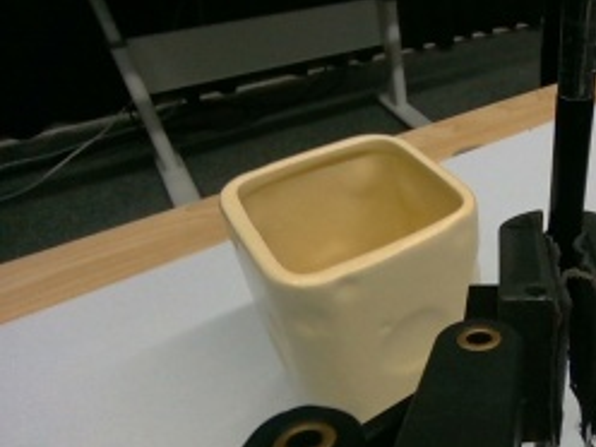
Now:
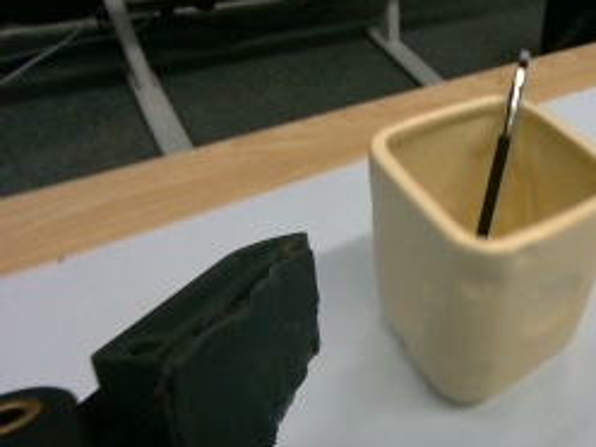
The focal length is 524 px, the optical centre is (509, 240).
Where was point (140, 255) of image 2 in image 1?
[64, 321]
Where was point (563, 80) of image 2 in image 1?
[519, 121]
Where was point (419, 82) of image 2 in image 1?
hidden
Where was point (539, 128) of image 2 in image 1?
[408, 162]
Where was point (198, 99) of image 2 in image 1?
[218, 175]
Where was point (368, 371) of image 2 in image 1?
hidden
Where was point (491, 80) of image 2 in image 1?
[446, 127]
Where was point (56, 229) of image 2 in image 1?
[0, 302]
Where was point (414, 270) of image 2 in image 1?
[268, 312]
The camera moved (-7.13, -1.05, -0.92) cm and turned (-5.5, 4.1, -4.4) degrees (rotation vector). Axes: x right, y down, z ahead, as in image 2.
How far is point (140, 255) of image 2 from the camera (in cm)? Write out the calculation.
In image 1: (64, 321)
Lens distortion: small
With the camera's turn undone = (64, 321) rotated by (5.5, -4.1, 4.4) degrees = (-4, 236)
Parallax in x = -4 - 140 = -144 px
Pixels from centre = -4 - 509 = -513 px
Depth = (focal length × move right - pixels from centre × move ahead) / parallax = (524 × (-7.13) - (-513) × (-0.92)) / (-144) = (-3736.12 - 471.96) / (-144) = -4208.08 / (-144) = 29.2 cm
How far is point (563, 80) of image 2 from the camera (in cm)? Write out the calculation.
In image 1: (519, 121)
Lens distortion: small
With the camera's turn undone = (519, 121) rotated by (5.5, -4.1, 4.4) degrees = (493, 66)
Parallax in x = 493 - 563 = -70 px
Pixels from centre = 493 - 509 = -16 px
Depth = (focal length × move right - pixels from centre × move ahead) / parallax = (524 × (-7.13) - (-16) × (-0.92)) / (-70) = (-3736.12 - 14.72) / (-70) = -3750.84 / (-70) = 53.6 cm
